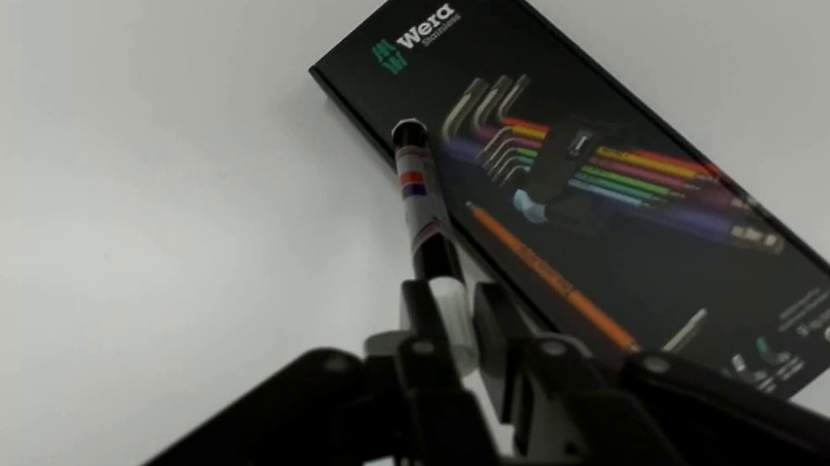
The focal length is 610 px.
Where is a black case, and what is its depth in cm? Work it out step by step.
Location: (585, 176)
Edge pixels: (368, 16), (798, 391)
Size in pixels = √((798 − 368)² + (391 − 16)²) = 571 px
Actual size ≈ 24.2 cm
Distance = focal length × actual size ÷ size in pixels = 610 × 24.2 ÷ 571 = 25.9 cm
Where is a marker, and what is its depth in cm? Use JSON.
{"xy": [423, 191], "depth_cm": 22.9}
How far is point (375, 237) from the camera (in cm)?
31.8
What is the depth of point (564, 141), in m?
0.268
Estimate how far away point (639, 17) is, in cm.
31.2
